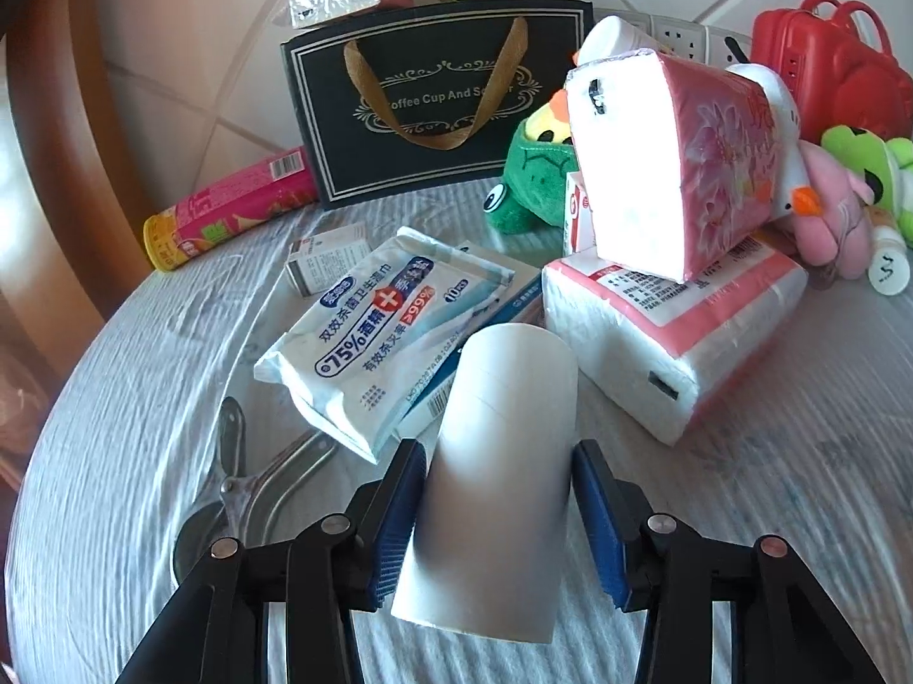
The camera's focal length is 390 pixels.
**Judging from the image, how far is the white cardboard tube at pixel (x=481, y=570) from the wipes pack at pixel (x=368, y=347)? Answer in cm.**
around 10.9 cm

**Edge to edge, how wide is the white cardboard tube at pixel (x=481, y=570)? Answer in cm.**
around 4.1 cm

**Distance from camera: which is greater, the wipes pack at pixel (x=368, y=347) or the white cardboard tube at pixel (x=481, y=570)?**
the wipes pack

